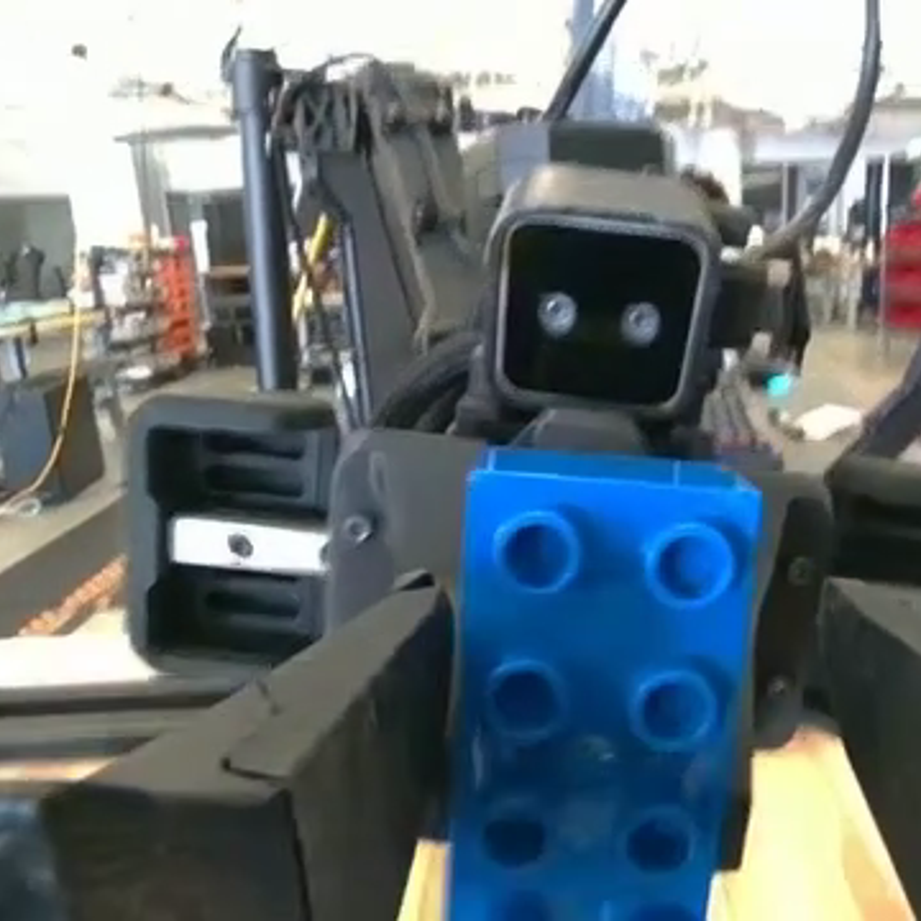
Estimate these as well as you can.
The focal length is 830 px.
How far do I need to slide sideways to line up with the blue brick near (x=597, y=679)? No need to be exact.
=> 6 millimetres left.
